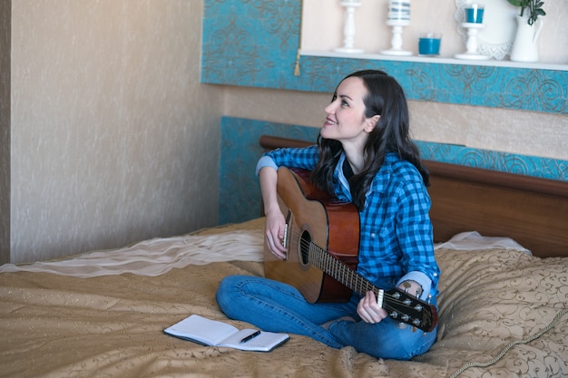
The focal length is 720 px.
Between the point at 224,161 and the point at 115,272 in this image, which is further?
the point at 224,161

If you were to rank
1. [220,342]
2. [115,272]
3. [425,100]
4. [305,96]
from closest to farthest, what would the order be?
1. [220,342]
2. [115,272]
3. [425,100]
4. [305,96]

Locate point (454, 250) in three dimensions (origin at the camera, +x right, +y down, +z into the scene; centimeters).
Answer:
(55, 20, 231)

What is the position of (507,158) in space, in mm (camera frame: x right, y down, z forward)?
(792, -109, 2533)

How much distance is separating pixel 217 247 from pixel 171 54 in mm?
1065

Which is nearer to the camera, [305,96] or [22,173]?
[22,173]

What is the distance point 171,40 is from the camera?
3174 millimetres

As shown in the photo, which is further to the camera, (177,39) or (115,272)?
(177,39)

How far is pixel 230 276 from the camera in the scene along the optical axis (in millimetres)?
2123

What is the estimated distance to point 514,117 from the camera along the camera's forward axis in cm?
253

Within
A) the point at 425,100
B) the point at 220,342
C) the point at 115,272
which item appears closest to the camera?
the point at 220,342

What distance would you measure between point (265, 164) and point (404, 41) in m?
0.88

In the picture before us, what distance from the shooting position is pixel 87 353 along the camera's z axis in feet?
5.35

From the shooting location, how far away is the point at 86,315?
1887 mm

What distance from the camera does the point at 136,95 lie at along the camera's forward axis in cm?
305

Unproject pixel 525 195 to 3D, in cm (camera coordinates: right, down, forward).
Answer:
(82, 2, 242)

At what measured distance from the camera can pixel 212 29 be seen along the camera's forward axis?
10.9ft

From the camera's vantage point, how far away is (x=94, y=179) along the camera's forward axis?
2910 mm

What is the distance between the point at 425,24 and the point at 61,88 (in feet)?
4.63

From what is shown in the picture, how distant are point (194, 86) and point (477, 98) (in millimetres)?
1383

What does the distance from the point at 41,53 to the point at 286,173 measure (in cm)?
103

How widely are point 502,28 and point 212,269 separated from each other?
52.8 inches

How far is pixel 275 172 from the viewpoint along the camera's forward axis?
2359 millimetres
